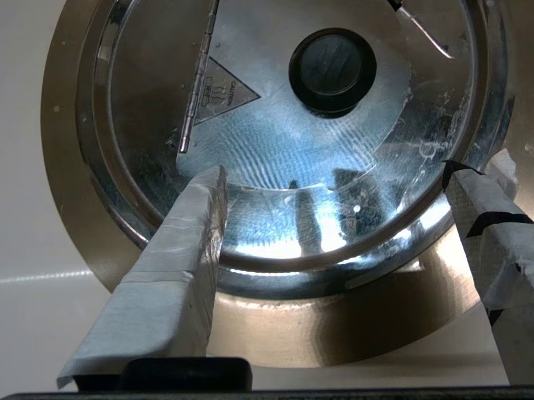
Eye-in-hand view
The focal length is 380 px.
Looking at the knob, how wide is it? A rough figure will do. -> approx. 4 centimeters
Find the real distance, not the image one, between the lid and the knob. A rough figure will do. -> approx. 4 centimeters
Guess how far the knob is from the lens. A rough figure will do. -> approx. 19 centimeters
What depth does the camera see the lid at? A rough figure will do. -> approx. 20 centimeters
